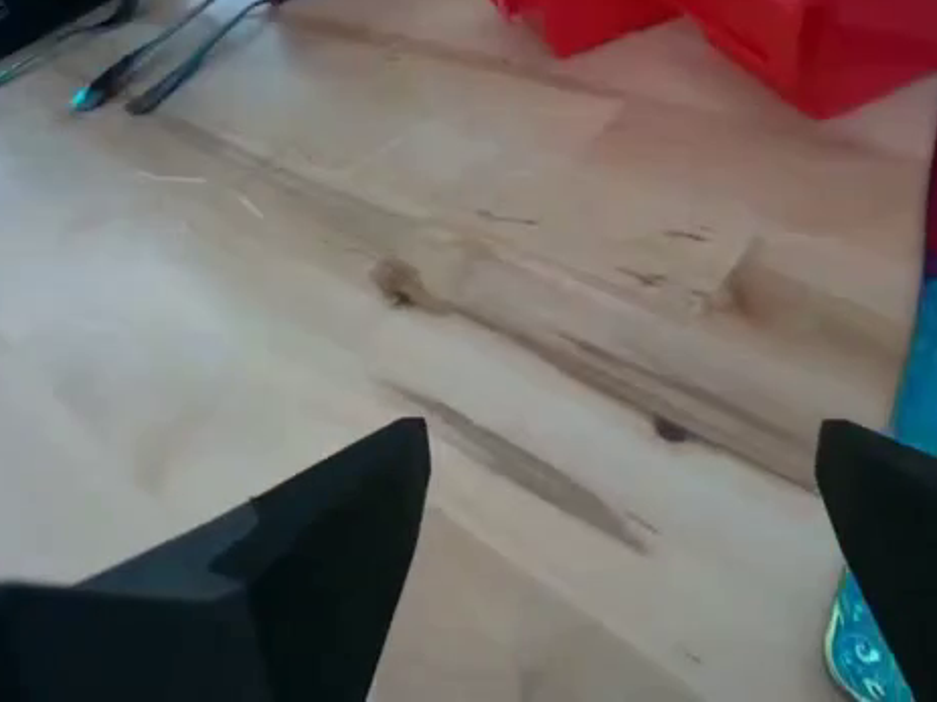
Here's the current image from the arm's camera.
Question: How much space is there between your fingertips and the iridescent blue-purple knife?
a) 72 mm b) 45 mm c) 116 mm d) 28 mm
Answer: a

